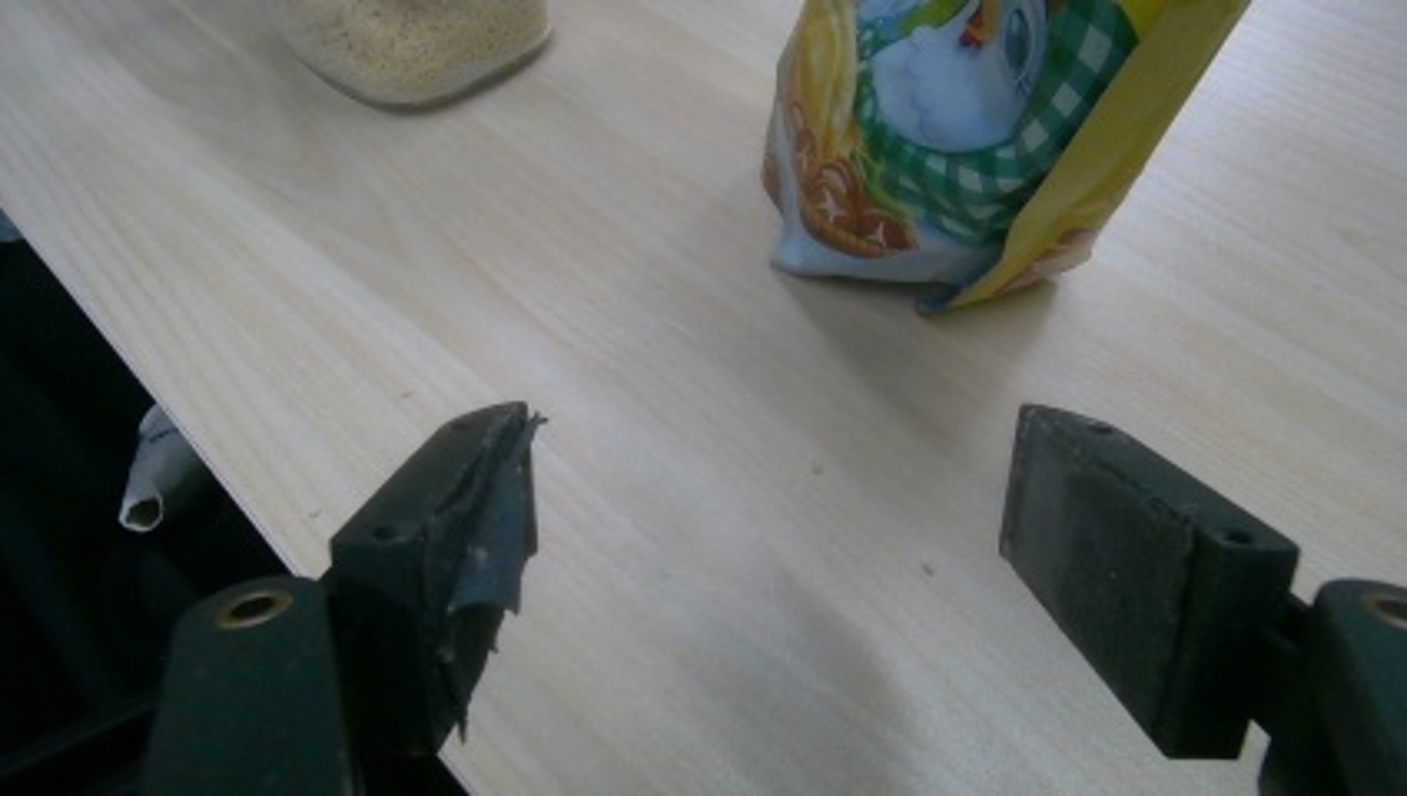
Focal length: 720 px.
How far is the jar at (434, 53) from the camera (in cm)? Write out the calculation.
Real size ~ 7.0 cm
Edge pixels: (296, 53), (532, 53)
Size in the image = 532 - 296 = 236 px
Depth = focal length * real size / size in the image = 720 * 7.0 / 236 = 21.4 cm
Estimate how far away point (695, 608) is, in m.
0.137
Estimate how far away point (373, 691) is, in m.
0.065
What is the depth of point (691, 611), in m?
0.137
